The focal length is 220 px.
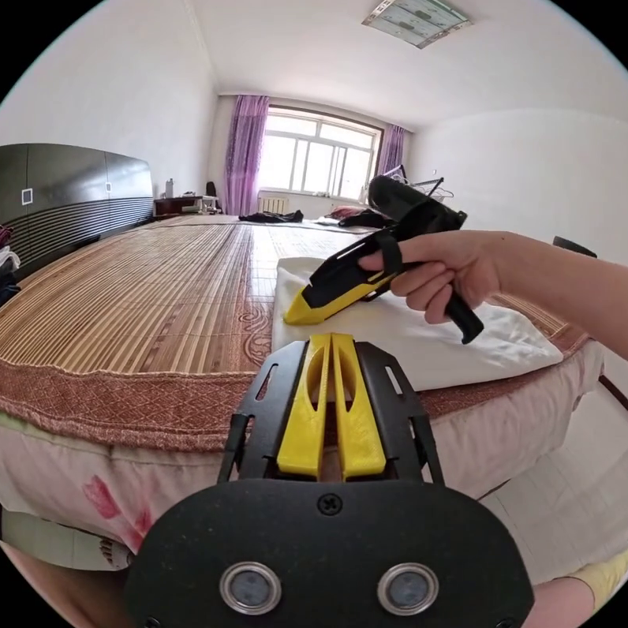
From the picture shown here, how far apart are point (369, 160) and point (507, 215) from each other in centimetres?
402.7

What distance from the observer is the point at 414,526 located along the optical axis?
0.113 feet

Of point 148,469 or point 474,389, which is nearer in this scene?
point 148,469

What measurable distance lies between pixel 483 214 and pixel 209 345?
14.460 feet

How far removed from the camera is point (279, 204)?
5.264 m

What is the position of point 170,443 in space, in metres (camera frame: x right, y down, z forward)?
(-0.124, 0.105, 0.146)

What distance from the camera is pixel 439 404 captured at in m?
0.220

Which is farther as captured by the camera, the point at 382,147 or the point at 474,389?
the point at 382,147

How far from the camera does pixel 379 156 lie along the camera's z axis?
16.035 ft

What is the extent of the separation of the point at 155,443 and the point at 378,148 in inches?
263.93

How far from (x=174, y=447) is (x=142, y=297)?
1.242 feet

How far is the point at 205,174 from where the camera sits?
14.151 ft

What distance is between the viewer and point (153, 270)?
21.65 inches

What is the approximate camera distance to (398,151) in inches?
191.62

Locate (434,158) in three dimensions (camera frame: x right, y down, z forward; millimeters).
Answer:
(2656, -3640, 3981)

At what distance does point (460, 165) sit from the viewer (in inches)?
129.31

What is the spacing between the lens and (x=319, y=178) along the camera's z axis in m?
5.247

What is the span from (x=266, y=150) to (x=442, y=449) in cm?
626.7

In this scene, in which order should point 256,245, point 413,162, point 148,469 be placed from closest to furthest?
point 148,469 → point 256,245 → point 413,162

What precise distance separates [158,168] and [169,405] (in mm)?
3860

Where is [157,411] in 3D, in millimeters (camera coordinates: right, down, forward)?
(-152, 88, 171)

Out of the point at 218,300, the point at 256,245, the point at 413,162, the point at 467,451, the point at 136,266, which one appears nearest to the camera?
the point at 467,451

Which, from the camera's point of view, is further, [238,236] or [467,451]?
[238,236]
